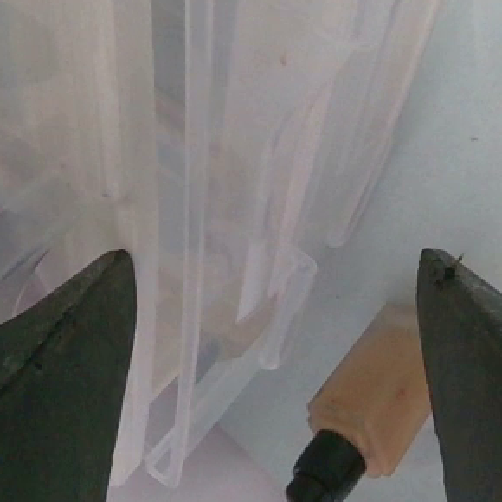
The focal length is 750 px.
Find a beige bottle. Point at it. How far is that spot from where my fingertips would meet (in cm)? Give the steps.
Where the fingertips would meet: pixel (276, 261), depth ≈ 14.9 cm
Beige bottle: pixel (369, 411), depth ≈ 29.2 cm
Forward = object depth - fingertip depth = 29.2 - 14.9 = 14.3 cm
Right of the fingertips ≈ 3.5 cm
Down from the fingertips ≈ 7.6 cm
Straight-line distance = √(forward² + right² + down²) = √(14.3² + 3.5² + 7.6²) = 16.6 cm
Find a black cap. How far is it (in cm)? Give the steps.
Location: (328, 471)
Edges: (298, 460), (345, 496)
Apparent size = √((345 - 298)² + (496 - 460)²) = 59 px
Actual size ≈ 2.2 cm
Distance from the camera = focal length × actual size / apparent size = 750 × 2.2 / 59 = 28.0 cm
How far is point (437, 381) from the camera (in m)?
0.128
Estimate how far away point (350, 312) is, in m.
0.364
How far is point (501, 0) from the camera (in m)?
0.222
